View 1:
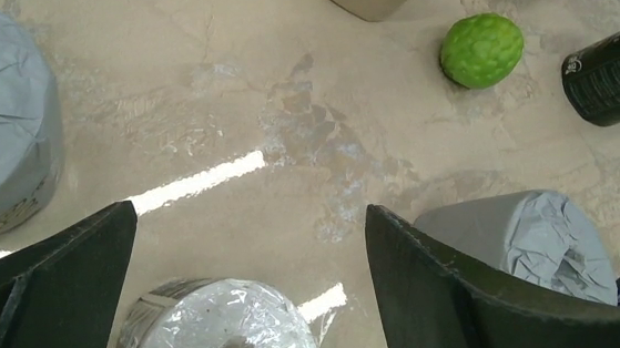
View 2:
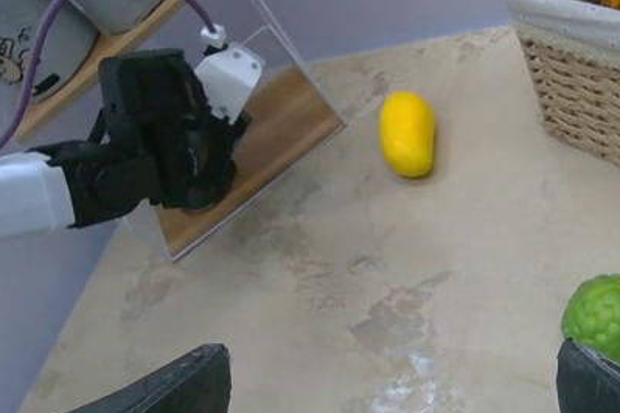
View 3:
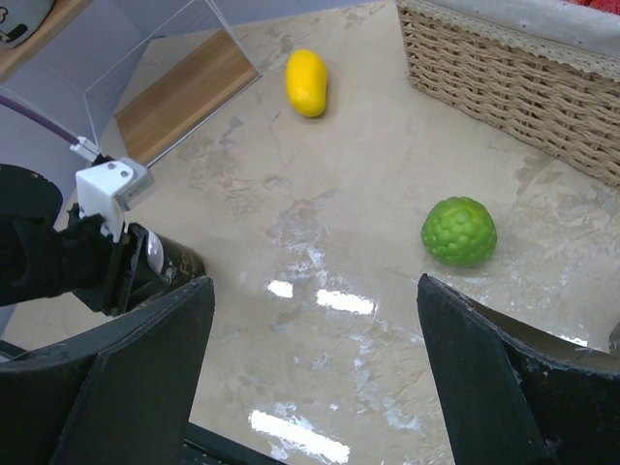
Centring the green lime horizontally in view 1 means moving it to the left.
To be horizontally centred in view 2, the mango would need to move left.
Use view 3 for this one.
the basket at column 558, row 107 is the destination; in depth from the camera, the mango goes closer
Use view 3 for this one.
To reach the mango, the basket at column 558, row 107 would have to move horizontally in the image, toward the left.
